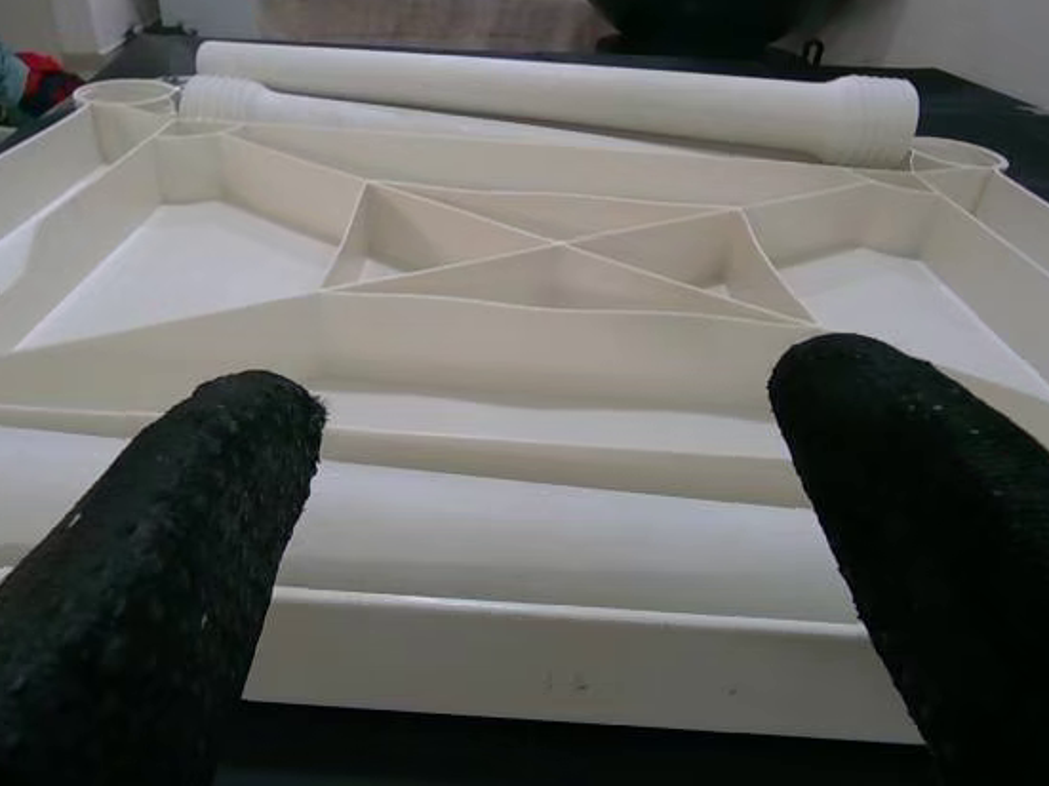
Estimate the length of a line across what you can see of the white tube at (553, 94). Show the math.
Actual span ≈ 39.1 cm
Opposite edges: (196, 65), (917, 125)
Apparent span = √((917 - 196)² + (125 - 65)²) = 723 px
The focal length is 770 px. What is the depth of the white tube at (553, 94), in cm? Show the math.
Depth = focal length × actual span / apparent span = 770 × 39.1 / 723 = 41.6 cm
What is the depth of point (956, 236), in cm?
34.5
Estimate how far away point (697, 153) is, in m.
0.423
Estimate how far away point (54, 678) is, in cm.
5.4
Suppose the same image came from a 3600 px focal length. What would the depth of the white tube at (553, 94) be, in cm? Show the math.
Depth = focal length × actual span / apparent span = 3600 × 39.1 / 723 = 194.7 cm
